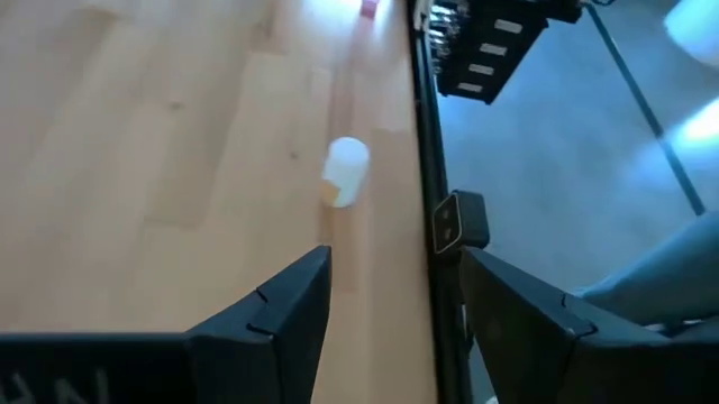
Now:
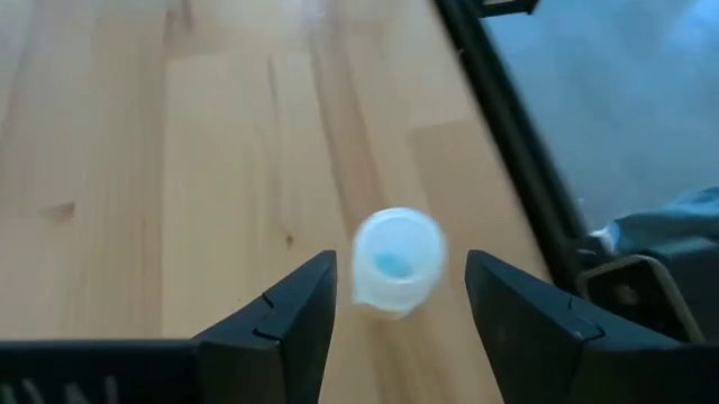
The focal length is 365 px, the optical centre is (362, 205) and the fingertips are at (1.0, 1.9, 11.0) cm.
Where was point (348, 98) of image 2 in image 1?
[347, 102]
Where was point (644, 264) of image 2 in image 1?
[453, 197]
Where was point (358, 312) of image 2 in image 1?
[318, 195]
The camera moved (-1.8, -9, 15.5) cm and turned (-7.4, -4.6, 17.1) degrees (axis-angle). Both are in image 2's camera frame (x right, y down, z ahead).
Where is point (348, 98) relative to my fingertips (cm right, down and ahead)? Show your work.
Match in image 1: (347, 102)
Lens distortion: small
Corrected for the turn = (347, 102) rotated by (7.4, 4.6, -17.1) degrees = (338, 55)
Shift in y = 55 - 98 = -43 px
Pixels from centre = 55 - 205 = -150 px
Depth = (focal length × move down - pixels from centre × move ahead) / shift = (365 × (-9) - (-150) × 15.5) / (-43) = (-3285 - (-2325)) / (-43) = -960 / (-43) = 22.3 cm
Right of the camera = (x - centre x) × depth / focal length = (348 - 362) × 22.3 / 365 = -0.9 cm
Down from the camera = (y - centre y) × depth / focal length = (98 - 205) × 22.3 / 365 = -6.5 cm
Offset = (right, down, depth) - fingertips = (-0.9, -6.5, 22.3) - (1.0, 1.9, 11.0) = (-1.9, -8.4, 11.3) cm
Between the fingers? no
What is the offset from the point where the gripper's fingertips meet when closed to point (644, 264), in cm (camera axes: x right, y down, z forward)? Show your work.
Match in image 1: (453, 197)
Lens distortion: small
Corrected for the turn = (453, 197) rotated by (7.4, 4.6, -17.1) degrees = (472, 117)
Shift in x = 472 - 644 = -172 px
Pixels from centre = 472 - 362 = 110 px
Depth = (focal length × move right - pixels from centre × move ahead) / shift = (365 × (-1.8) - 110 × 15.5) / (-172) = (-657 - 1705) / (-172) = -2362 / (-172) = 13.7 cm
Right of the camera = (x - centre x) × depth / focal length = (644 - 362) × 13.7 / 365 = 10.6 cm
Down from the camera = (y - centre y) × depth / focal length = (264 - 205) × 13.7 / 365 = 2.2 cm
Offset = (right, down, depth) - fingertips = (10.6, 2.2, 13.7) - (1.0, 1.9, 11.0) = (9.6, 0.3, 2.7) cm
Between the fingers? no
